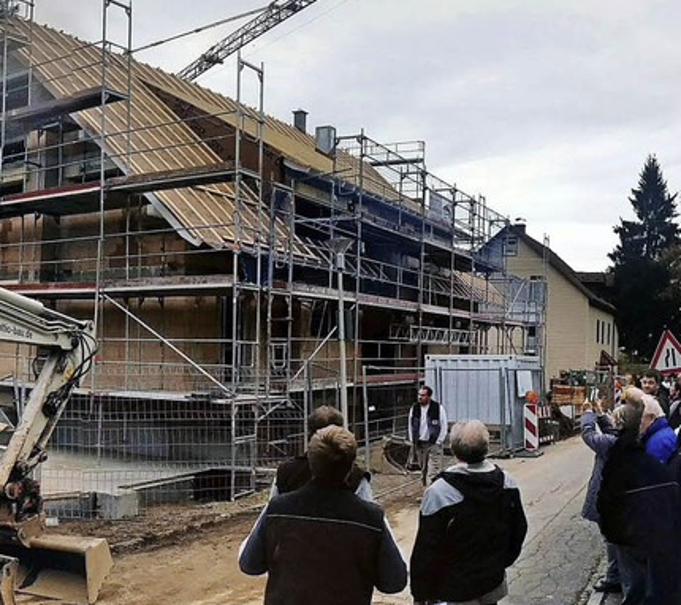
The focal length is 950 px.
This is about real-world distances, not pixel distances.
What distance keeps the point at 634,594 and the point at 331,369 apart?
12.4 metres

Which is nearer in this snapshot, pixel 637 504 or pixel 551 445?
pixel 637 504

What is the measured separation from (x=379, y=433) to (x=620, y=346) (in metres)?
35.7

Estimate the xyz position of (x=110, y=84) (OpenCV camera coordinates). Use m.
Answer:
(-4.68, -4.42, 19.04)

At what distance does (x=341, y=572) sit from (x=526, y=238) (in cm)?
4155

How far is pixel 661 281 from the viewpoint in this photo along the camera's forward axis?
53.5 metres

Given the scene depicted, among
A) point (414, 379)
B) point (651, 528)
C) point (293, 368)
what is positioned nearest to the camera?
point (651, 528)

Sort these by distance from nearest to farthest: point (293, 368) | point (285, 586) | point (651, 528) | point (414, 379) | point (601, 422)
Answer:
point (285, 586) < point (651, 528) < point (601, 422) < point (293, 368) < point (414, 379)

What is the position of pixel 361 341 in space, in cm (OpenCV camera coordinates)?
(45, 82, 2052)

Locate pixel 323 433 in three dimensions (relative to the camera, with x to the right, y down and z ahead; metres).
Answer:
(-0.07, 0.54, 4.00)

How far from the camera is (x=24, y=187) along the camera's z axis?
19880 millimetres

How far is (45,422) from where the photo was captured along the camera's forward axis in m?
9.34

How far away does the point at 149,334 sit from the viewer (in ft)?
57.0

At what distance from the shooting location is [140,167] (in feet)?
57.8

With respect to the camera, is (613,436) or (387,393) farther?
(387,393)

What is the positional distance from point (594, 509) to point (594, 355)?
1582 inches

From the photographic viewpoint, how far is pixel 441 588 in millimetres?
4648

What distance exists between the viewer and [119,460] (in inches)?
582

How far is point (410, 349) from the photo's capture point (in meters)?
25.3

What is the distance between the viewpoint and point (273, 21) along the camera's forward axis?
3709cm

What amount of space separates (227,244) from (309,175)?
5105 mm

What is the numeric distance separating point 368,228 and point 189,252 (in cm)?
653
